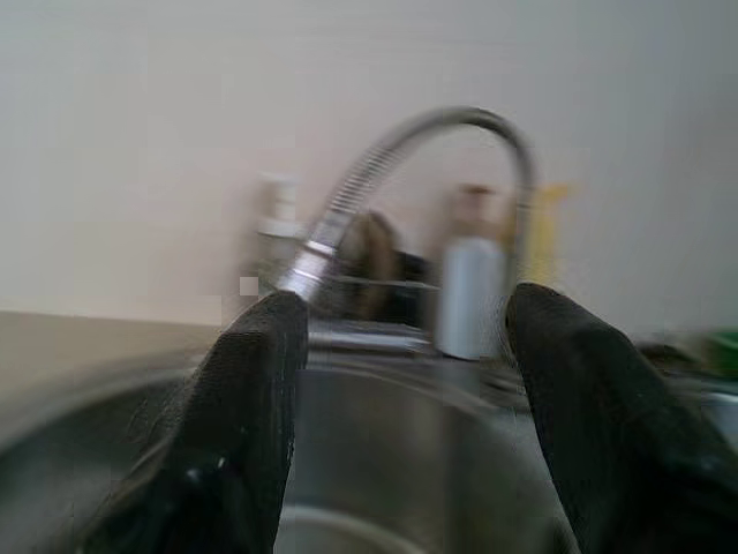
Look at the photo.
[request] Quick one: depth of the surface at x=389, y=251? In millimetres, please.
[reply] 510mm
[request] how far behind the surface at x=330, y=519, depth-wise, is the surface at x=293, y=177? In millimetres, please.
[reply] 89mm
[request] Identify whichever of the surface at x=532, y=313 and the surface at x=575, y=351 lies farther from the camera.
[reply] the surface at x=532, y=313
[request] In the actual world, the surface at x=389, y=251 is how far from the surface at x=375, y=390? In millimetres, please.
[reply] 149mm
